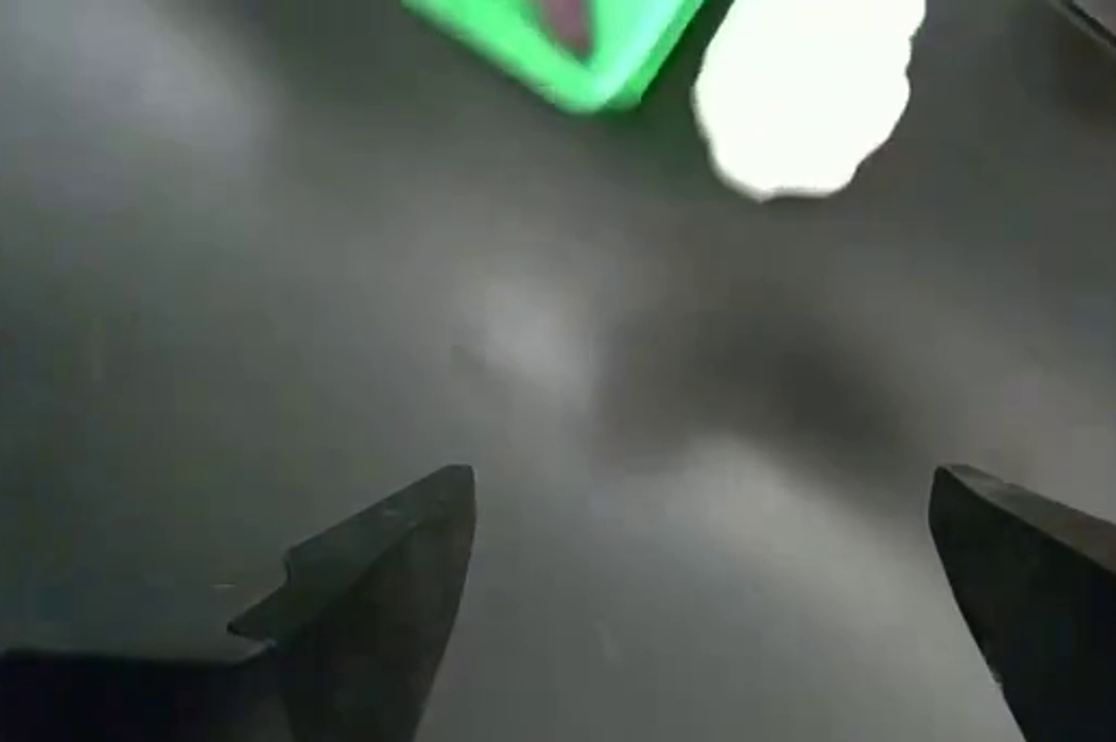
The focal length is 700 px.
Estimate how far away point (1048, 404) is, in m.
0.219
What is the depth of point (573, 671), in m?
0.247
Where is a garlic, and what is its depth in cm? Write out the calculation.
Position in the image: (810, 98)
Endpoints: (691, 100), (907, 100)
Size in the image = 907 - 691 = 216 px
Real size ≈ 5.9 cm
Depth = focal length × real size / size in the image = 700 × 5.9 / 216 = 19.1 cm
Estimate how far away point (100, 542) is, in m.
0.268
